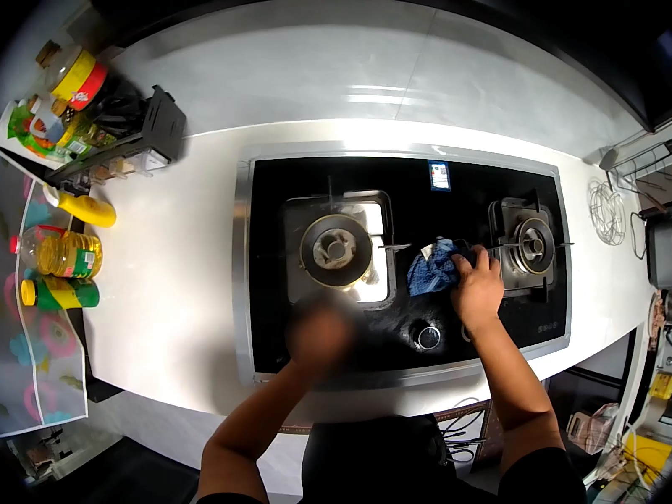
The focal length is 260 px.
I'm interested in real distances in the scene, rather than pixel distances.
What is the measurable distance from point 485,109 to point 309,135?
36.9 centimetres

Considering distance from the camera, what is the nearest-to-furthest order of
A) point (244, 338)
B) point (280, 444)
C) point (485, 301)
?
point (485, 301) → point (244, 338) → point (280, 444)

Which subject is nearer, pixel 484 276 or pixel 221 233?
pixel 484 276

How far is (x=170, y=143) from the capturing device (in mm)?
375

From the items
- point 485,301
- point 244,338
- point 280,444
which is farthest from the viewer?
point 280,444

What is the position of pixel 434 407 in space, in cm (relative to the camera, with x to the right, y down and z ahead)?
(19.6, 31.4, 42.8)

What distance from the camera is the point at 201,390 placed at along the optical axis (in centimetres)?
42.6

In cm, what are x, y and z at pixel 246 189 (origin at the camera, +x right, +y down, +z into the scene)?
(-17.3, -12.0, 46.9)

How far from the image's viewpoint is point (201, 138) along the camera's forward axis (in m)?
0.478

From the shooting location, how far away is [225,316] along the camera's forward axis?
43.9cm

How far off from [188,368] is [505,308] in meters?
0.663

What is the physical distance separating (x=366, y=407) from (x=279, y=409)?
0.206 metres

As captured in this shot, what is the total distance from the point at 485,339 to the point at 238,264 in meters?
0.437

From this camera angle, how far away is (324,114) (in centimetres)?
47.2

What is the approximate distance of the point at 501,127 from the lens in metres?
0.448

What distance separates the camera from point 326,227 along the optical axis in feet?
1.370

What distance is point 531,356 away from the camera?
0.457 metres

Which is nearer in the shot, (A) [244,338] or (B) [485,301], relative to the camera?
(B) [485,301]

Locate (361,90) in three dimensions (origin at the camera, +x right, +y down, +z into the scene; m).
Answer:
(0.045, -0.292, 0.403)

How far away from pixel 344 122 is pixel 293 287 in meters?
0.342

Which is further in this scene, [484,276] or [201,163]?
[201,163]

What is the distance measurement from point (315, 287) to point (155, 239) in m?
0.359

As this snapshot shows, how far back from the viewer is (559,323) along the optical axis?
0.439 metres
